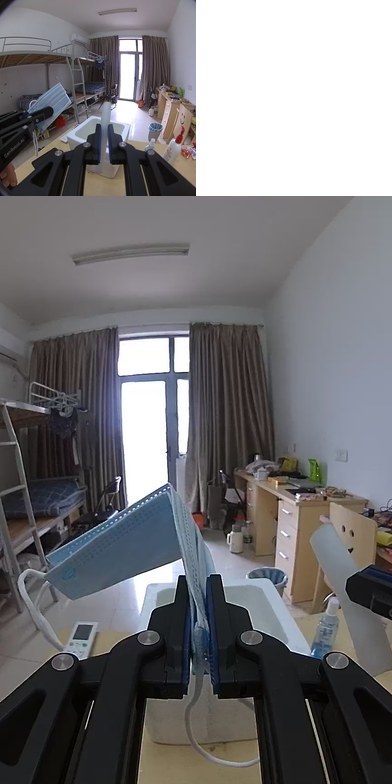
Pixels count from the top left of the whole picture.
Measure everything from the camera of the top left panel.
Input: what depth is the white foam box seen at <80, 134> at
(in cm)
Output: 32cm
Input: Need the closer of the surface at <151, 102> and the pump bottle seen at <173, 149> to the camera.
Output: The pump bottle seen at <173, 149>
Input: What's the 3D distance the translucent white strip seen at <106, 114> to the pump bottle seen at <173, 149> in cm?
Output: 30cm
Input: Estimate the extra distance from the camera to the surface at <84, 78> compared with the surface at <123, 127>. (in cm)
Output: 356cm
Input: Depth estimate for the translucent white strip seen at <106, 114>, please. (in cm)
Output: 14cm
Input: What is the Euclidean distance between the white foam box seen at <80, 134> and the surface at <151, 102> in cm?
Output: 292cm
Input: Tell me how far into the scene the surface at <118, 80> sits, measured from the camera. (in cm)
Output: 356cm
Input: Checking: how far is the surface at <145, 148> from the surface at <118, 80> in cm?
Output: 344cm
